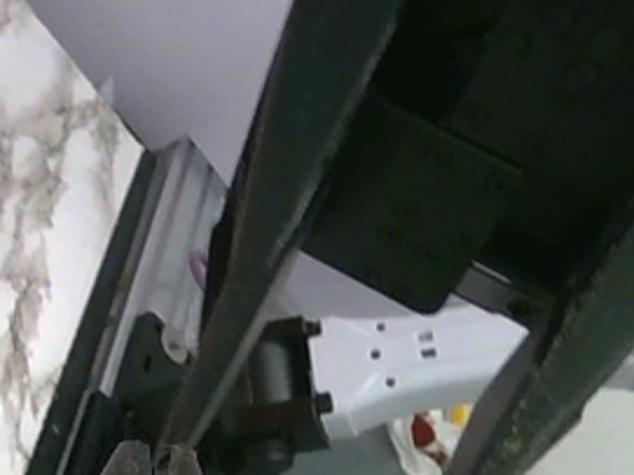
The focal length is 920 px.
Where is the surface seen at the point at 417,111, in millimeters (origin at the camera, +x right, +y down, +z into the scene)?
(19, -24, 188)

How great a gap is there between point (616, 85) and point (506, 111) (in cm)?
1.9

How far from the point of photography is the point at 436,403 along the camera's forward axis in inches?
20.97

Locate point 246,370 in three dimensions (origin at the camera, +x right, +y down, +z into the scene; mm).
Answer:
(-42, 79, 537)

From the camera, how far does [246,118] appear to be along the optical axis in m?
0.798

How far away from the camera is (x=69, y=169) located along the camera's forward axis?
0.654 m

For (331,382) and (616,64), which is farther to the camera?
(331,382)

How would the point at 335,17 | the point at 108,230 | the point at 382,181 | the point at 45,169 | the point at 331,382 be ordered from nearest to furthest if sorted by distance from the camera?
1. the point at 335,17
2. the point at 382,181
3. the point at 331,382
4. the point at 45,169
5. the point at 108,230

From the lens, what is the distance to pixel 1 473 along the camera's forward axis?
0.488 m

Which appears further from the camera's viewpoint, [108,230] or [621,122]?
[108,230]

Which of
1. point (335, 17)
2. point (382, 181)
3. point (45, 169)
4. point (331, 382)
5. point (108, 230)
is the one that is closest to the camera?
point (335, 17)

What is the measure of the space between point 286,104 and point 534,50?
0.146ft

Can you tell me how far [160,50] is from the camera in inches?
29.64

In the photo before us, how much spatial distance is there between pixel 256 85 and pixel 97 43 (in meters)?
0.134

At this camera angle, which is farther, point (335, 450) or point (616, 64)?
point (335, 450)

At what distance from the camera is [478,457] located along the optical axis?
0.564ft

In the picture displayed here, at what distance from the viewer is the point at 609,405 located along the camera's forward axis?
2.686m

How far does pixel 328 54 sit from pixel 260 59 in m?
0.601

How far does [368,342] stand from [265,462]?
0.300 ft

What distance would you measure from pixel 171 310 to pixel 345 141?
1.745ft

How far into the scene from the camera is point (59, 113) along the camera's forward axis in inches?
26.28

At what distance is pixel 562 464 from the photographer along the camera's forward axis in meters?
2.634

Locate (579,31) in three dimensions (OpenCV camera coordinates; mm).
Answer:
(44, -35, 169)
